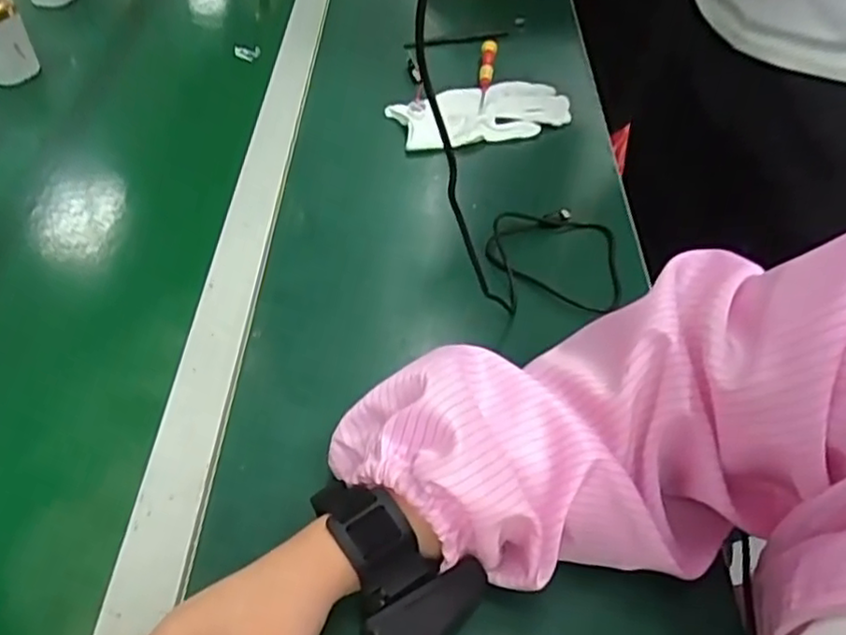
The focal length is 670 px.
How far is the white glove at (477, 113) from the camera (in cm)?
64.2
